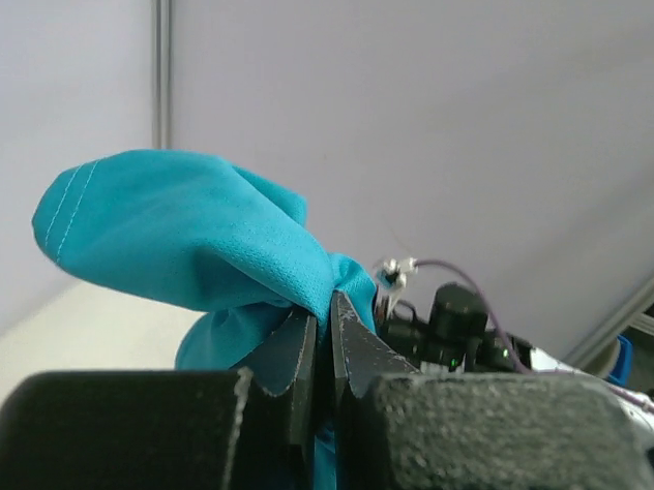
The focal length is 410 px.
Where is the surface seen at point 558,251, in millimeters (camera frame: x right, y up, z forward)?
(433, -13, 762)

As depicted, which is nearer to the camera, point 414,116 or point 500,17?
point 500,17

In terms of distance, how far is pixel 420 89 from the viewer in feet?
2.311

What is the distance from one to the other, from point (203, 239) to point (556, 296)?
0.848 m

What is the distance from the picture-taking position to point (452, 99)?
0.694m

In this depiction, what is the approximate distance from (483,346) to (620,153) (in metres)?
0.400

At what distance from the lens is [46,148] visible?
2.145ft

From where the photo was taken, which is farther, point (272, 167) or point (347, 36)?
point (272, 167)

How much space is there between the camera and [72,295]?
0.821 m

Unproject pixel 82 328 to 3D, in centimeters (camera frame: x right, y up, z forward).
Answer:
(-46.6, -15.8, 76.9)

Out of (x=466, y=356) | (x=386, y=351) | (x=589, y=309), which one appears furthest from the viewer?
(x=589, y=309)

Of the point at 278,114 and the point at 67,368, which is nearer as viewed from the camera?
the point at 67,368

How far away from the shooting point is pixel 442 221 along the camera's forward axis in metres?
0.813

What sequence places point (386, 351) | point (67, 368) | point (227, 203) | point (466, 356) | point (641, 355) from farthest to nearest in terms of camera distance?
point (641, 355) → point (67, 368) → point (466, 356) → point (227, 203) → point (386, 351)

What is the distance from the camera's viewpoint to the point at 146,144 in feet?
2.930

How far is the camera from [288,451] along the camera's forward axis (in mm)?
60

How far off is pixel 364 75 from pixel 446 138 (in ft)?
0.597

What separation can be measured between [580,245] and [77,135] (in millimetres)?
915

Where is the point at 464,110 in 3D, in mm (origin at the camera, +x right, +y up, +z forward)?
(232, 229, 695)

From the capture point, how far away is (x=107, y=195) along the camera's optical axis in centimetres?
17.0

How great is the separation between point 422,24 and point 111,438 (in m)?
0.743

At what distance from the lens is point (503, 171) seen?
0.722m

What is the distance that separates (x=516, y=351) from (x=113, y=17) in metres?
0.811
